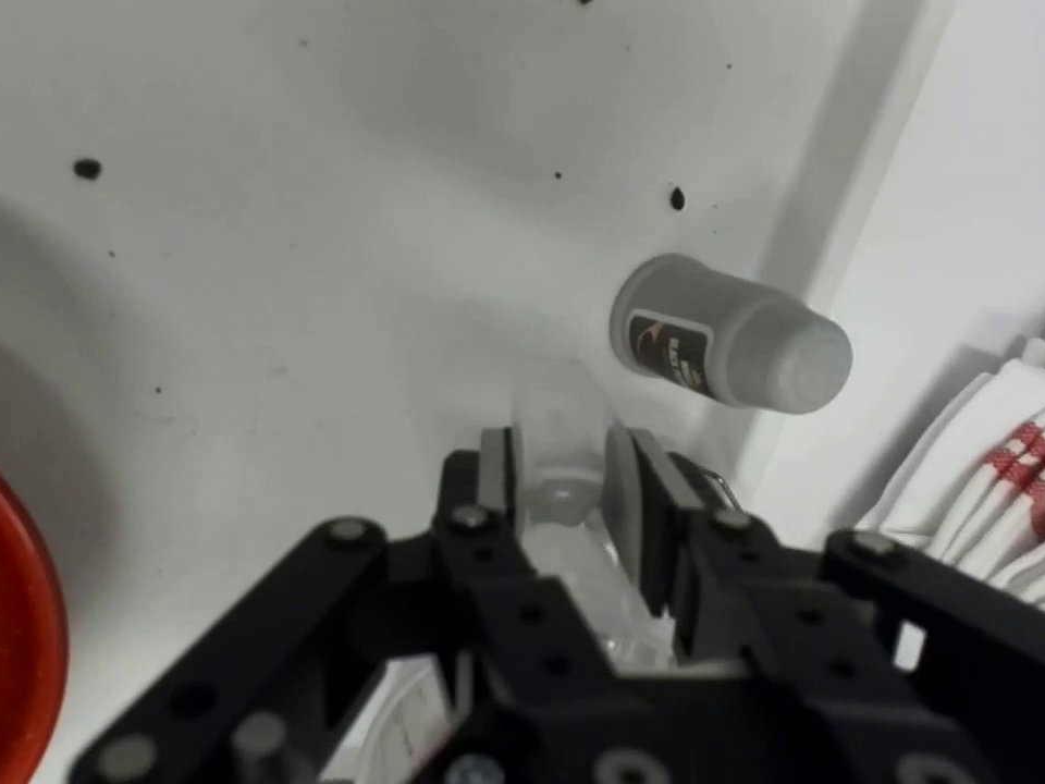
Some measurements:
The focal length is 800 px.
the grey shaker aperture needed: 3.8 centimeters
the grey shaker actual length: 8.0 centimeters
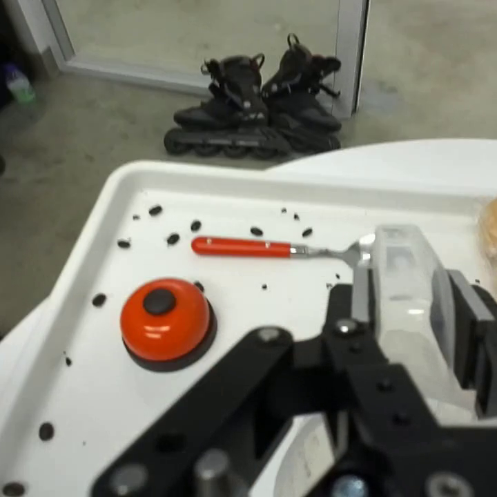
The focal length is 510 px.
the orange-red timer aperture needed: 6.2 centimeters
